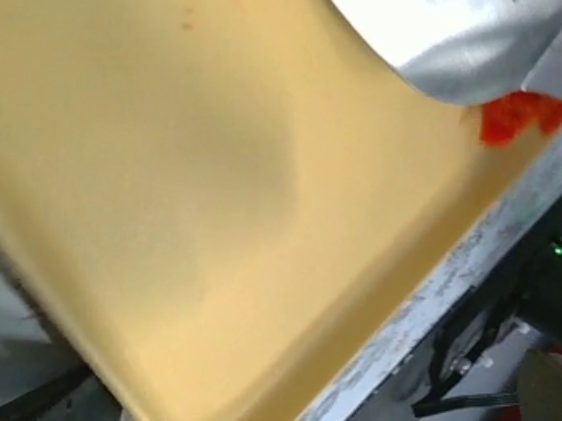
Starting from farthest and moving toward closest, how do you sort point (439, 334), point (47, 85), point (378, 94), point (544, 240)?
point (544, 240)
point (439, 334)
point (378, 94)
point (47, 85)

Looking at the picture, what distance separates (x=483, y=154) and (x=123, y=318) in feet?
0.508

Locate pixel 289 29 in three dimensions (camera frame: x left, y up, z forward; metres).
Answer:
(-0.002, 0.034, 0.135)

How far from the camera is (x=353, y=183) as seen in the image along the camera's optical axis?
0.189 meters

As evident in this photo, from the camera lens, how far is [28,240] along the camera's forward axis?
0.112 meters

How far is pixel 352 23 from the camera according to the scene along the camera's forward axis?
142mm

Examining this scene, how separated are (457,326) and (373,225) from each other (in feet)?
0.576

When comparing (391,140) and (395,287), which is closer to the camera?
(391,140)

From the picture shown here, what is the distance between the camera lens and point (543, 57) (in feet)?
0.566

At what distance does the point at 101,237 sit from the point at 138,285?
0.019 metres

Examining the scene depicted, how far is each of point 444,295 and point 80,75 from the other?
0.265 meters

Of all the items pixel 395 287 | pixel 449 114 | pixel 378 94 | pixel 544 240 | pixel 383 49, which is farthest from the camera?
pixel 544 240

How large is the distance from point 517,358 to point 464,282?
25.3cm

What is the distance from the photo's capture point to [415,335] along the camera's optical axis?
1.101 feet

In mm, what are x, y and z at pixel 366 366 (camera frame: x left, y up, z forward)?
(-38, -68, 298)

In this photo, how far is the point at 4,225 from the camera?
10.5cm

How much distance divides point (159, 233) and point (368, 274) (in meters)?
0.108

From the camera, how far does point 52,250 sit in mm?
118

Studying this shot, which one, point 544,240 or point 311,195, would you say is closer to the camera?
point 311,195

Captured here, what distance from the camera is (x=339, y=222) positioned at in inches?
7.67

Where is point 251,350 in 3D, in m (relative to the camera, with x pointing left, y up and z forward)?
(0.008, -0.040, 0.195)

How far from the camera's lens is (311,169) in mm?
168

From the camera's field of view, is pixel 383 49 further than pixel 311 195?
No
